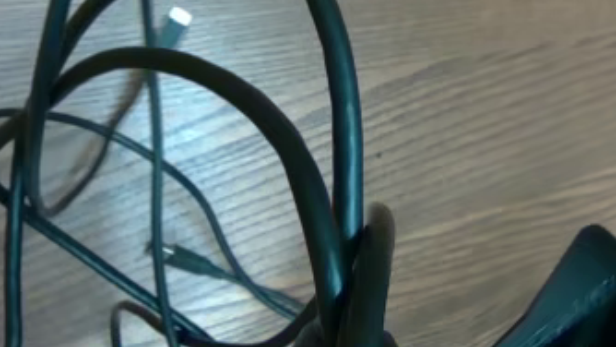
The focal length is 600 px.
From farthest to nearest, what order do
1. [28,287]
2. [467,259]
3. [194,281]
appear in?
[467,259] > [194,281] > [28,287]

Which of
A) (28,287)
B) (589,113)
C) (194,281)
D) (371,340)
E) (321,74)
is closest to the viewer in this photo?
(371,340)

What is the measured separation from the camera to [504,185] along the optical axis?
46.8cm

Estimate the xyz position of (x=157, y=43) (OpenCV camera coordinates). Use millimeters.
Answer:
(-93, -82, 380)

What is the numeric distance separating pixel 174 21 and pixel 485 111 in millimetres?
245

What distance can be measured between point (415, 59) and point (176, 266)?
226mm

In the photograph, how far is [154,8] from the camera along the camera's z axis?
0.380 m

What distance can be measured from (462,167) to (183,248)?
0.705ft

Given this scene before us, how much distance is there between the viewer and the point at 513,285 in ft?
1.528

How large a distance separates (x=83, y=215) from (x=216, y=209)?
7.7cm

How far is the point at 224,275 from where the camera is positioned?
388 millimetres

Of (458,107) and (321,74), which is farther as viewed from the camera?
(458,107)

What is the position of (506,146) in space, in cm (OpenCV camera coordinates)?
(16.0, -2.1, 47.1)

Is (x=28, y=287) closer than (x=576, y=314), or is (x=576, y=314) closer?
(x=576, y=314)

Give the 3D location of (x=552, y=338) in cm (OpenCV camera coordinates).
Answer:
(7.9, 5.3, 19.0)

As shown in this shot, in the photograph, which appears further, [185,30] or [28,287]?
[185,30]

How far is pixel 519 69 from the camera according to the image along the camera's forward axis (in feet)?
1.575

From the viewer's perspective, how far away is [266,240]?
1.307ft

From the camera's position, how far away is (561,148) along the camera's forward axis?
1.612 feet

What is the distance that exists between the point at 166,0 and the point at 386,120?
17.1 cm

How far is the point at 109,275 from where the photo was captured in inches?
14.33

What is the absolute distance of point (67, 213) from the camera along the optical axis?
35.8 cm

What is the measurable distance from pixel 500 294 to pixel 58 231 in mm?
317
